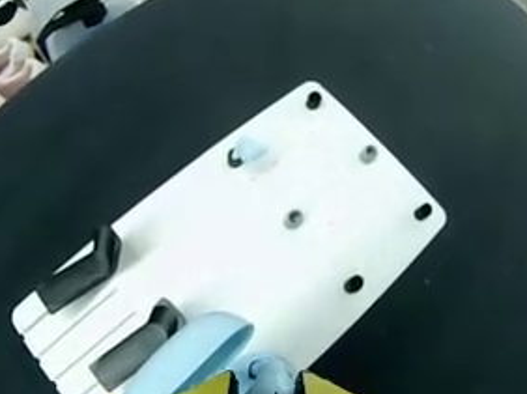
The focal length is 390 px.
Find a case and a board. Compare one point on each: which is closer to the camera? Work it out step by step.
Case: pixel (195, 355), depth ≈ 9.8 cm
Board: pixel (316, 234), depth ≈ 27.4 cm
Depths: 9.8 < 27.4
Closer: case
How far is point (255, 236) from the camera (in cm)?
26.9
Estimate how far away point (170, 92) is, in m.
0.306
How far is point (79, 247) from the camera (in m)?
0.262
